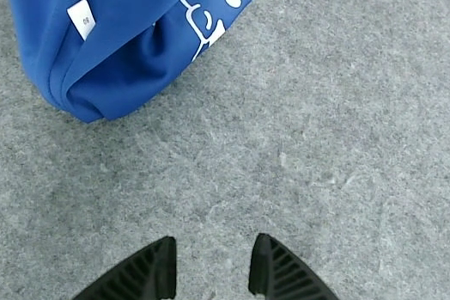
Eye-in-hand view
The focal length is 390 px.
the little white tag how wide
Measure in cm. 1.1 centimeters or so.
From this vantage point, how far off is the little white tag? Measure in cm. About 20.7 centimeters from the camera.
